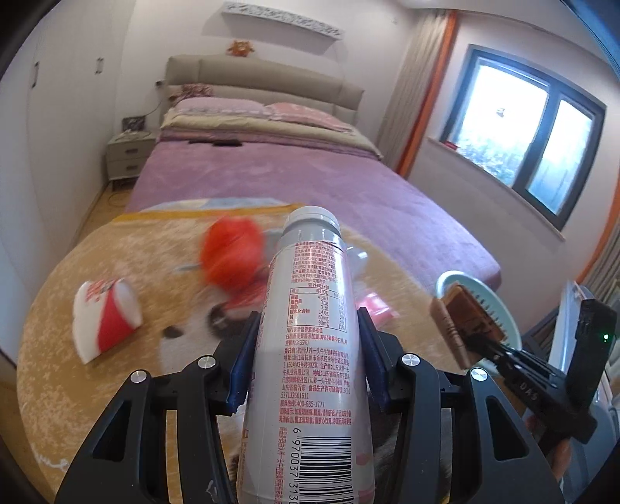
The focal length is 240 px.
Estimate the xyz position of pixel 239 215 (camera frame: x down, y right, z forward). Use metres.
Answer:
(-0.064, -0.110, 0.358)

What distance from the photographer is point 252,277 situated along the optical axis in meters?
0.214

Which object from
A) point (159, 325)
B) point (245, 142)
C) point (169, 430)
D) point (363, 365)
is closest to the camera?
point (363, 365)

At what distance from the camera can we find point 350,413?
0.066 metres

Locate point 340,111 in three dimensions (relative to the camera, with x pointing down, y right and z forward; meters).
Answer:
(-1.461, 0.302, 2.066)

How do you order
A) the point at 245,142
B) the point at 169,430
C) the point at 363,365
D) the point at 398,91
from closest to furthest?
the point at 363,365, the point at 169,430, the point at 245,142, the point at 398,91

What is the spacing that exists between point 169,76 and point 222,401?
2.191 metres

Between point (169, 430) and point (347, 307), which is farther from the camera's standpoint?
point (169, 430)

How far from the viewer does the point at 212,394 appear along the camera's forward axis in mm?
63

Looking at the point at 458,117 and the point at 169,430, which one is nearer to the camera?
the point at 169,430

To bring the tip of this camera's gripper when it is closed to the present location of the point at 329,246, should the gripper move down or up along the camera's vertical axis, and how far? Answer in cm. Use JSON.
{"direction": "up", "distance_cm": 4.0}

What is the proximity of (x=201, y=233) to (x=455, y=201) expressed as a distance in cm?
220.2

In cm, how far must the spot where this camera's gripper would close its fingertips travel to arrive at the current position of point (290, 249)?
4.1

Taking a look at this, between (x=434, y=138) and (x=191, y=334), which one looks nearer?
(x=191, y=334)

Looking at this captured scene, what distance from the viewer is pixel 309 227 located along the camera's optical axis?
0.133 m

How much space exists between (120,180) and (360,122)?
8.313ft

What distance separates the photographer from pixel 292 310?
92 mm

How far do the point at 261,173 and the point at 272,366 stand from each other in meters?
1.030

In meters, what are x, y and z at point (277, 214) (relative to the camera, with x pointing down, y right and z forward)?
(-0.069, -0.053, 0.383)

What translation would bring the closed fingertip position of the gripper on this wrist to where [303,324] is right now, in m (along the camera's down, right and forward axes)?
(-0.009, -0.002, -0.042)

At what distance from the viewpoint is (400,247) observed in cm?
82.2

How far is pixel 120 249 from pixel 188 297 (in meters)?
0.125

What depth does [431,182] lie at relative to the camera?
2066 millimetres

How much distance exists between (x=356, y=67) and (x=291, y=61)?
0.723 m

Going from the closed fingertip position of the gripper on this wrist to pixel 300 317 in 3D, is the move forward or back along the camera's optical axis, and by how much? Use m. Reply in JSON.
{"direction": "back", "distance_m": 0.040}

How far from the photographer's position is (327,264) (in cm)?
11.2

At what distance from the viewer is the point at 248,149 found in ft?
4.054
